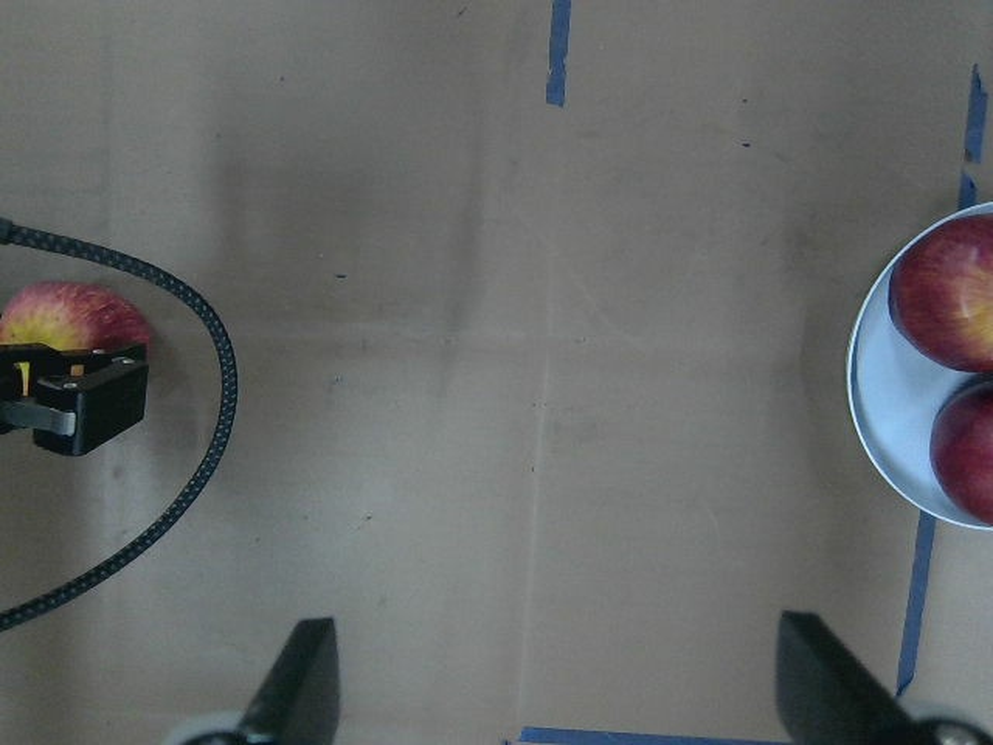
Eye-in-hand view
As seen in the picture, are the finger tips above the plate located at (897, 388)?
no

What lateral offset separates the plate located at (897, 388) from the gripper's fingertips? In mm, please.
right by 207 mm

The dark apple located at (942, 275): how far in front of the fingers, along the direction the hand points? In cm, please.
about 19.2 cm

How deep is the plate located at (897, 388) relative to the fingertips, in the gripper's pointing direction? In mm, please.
about 244 mm

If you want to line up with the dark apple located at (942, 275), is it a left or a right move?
right

